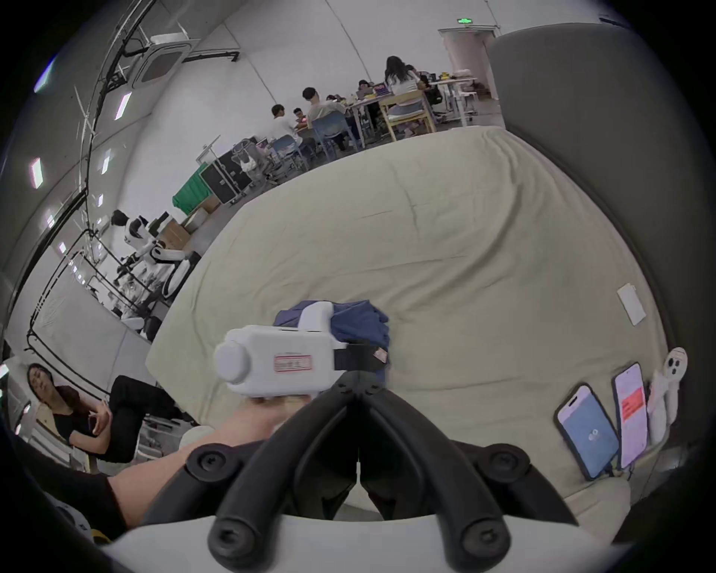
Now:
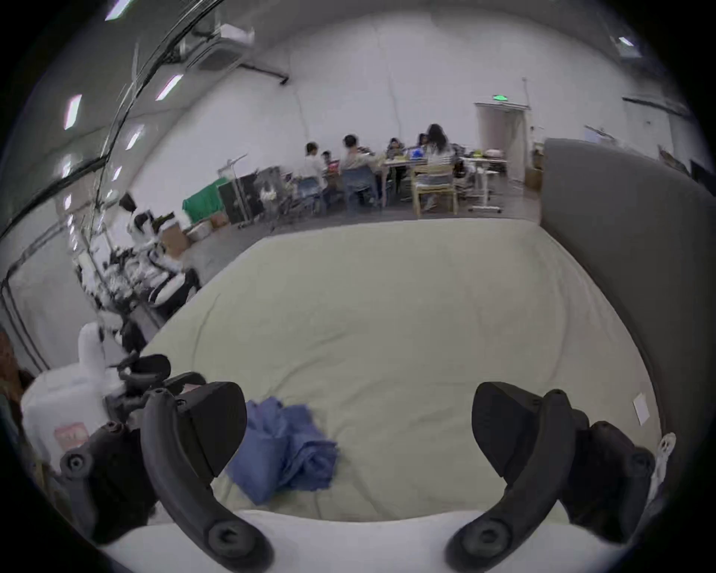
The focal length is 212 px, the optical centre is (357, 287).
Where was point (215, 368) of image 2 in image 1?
[209, 312]
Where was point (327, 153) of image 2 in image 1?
[298, 111]
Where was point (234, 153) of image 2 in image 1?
[208, 138]
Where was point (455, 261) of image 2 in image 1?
[400, 172]
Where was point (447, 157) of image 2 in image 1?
[413, 84]
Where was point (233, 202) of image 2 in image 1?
[219, 182]
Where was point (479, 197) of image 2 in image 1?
[459, 119]
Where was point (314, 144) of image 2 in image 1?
[279, 106]
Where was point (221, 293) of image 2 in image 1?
[213, 258]
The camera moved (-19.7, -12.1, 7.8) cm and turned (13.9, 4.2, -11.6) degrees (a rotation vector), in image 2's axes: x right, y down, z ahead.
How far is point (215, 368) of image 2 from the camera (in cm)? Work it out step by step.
In image 1: (209, 312)
Lens distortion: too large to triangulate
Depth ≈ 54.1 cm
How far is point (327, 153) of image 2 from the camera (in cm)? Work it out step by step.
In image 1: (298, 111)
Lens distortion: too large to triangulate
Depth ≈ 458.8 cm
